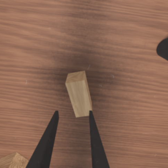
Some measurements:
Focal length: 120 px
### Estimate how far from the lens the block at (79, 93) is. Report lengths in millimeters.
161 mm.

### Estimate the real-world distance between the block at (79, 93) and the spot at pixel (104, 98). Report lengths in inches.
2.2 in.

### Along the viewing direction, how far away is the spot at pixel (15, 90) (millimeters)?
194 mm.

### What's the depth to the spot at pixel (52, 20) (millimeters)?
144 mm.

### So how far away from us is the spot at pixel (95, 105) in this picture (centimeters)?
20.7 cm.

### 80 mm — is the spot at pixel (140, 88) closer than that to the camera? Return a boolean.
False

